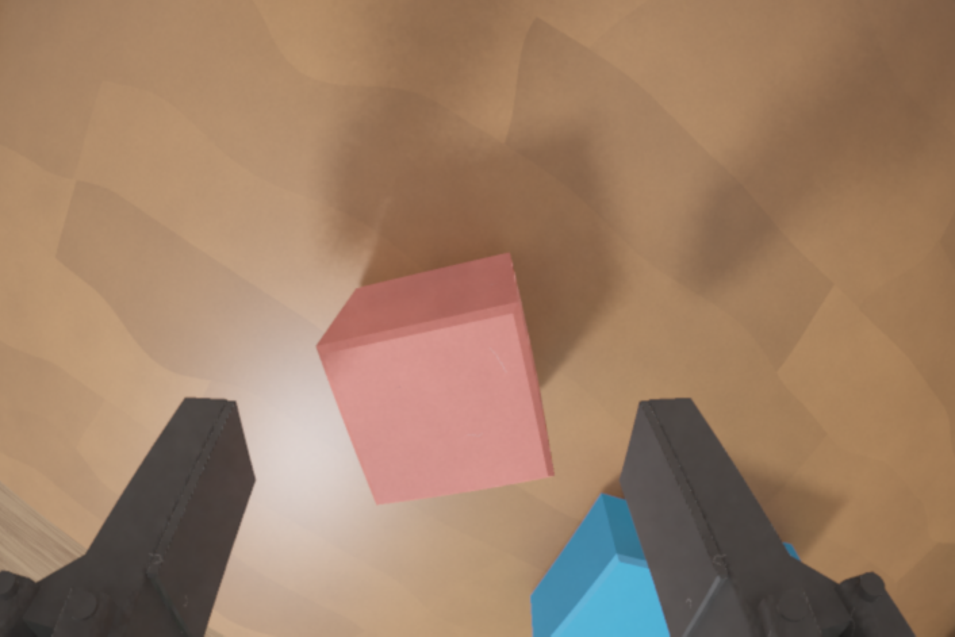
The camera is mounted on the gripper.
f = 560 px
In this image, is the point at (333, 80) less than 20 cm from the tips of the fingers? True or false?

True.

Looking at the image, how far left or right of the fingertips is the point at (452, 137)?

Relative to the jaws, the side-to-side position of the point at (452, 137) is 0.3 cm right.

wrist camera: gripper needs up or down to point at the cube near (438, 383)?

In the camera picture, the vertical way to aim at the cube near (438, 383) is up.

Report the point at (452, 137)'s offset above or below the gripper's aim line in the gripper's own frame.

In the wrist view, the vertical jog that puts the tool tip in line with the point at (452, 137) is 5.1 cm up.

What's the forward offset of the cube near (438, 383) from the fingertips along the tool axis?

The fingertips would draw even with the cube near (438, 383) after a forward move of 0.6 cm.

